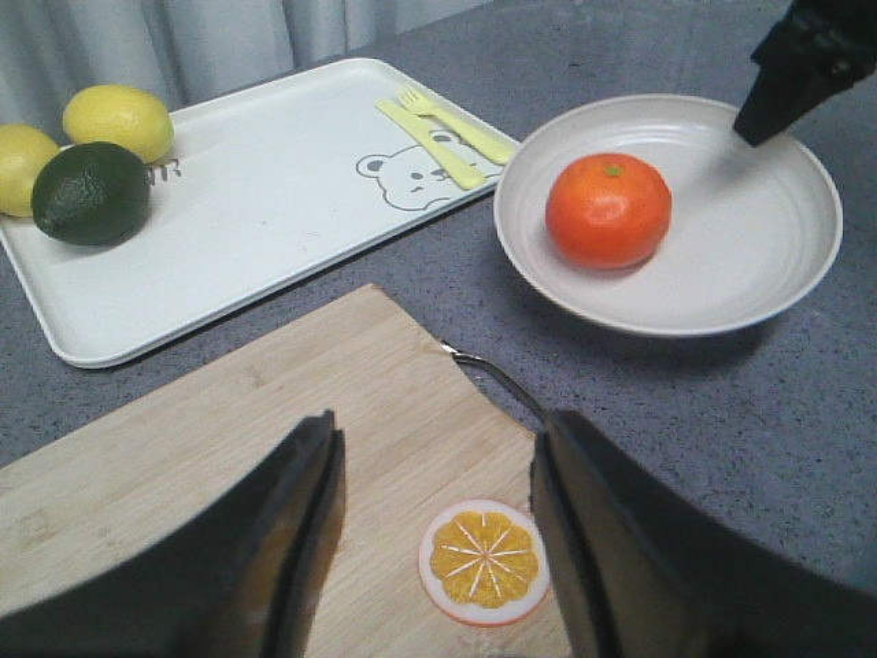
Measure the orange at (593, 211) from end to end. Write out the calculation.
True size ≈ 7.4 cm
Edge pixels: (546, 211), (670, 211)
Size in pixels = 670 − 546 = 124 px
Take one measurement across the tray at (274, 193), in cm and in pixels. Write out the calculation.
True size ≈ 37.9 cm
Edge pixels: (26, 295), (446, 99)
Size in pixels = √((446 − 26)² + (295 − 99)²) = 463 px
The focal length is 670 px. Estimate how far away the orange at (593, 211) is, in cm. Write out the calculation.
Depth = focal length × true size ÷ size in pixels = 670 × 7.4 ÷ 124 = 40.0 cm
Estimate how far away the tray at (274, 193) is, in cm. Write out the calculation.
Depth = focal length × true size ÷ size in pixels = 670 × 37.9 ÷ 463 = 54.8 cm
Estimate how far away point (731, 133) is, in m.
0.454
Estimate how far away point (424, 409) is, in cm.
36.3
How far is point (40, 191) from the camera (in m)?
0.448
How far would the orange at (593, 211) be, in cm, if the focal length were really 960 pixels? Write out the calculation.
Depth = focal length × true size ÷ size in pixels = 960 × 7.4 ÷ 124 = 57.3 cm
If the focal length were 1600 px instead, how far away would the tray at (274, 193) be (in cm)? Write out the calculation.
Depth = focal length × true size ÷ size in pixels = 1600 × 37.9 ÷ 463 = 131.0 cm
